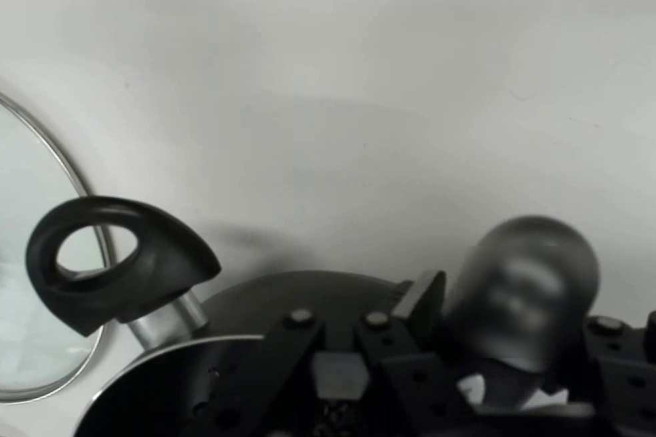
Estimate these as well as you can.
**Question:** Give me the depth of the handle seen at [172, 261].
A) 59mm
B) 112mm
C) 212mm
**Answer:** C) 212mm

**Question:** To pick up the handle seen at [172, 261], how wide is it across?
A) 213mm
B) 43mm
C) 125mm
D) 73mm
**Answer:** D) 73mm

